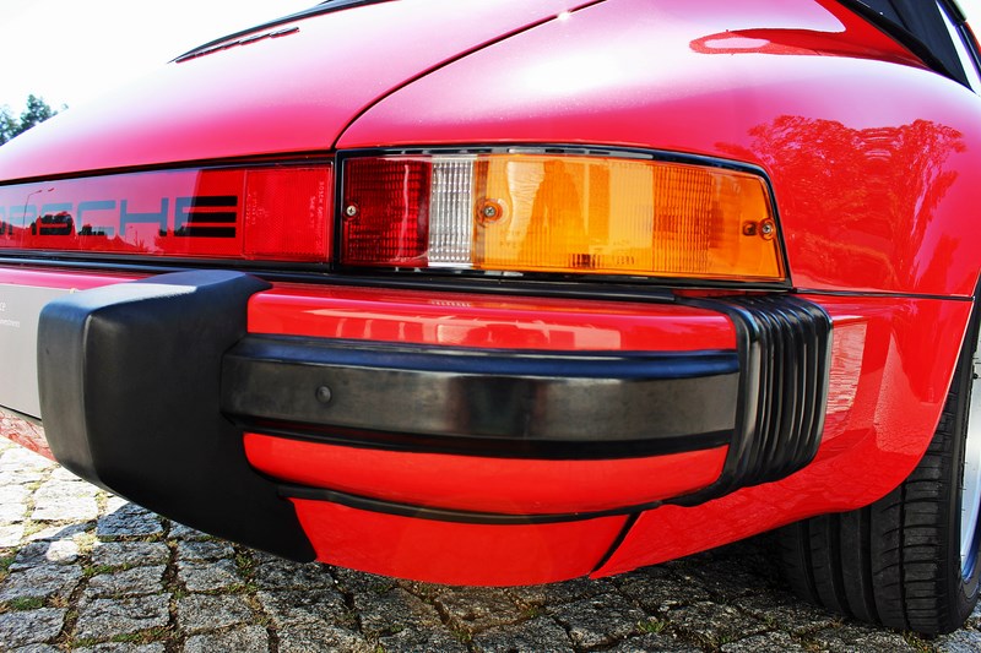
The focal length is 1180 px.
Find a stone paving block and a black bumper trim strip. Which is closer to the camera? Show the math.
Stone paving block: at (715, 622), depth ≈ 121.1 cm
Black bumper trim strip: at (480, 391), depth ≈ 78.3 cm
Depths: 78.3 < 121.1
Closer to the camera: black bumper trim strip
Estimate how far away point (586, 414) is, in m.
0.791
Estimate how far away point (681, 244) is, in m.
0.870
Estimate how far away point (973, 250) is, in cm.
106.4
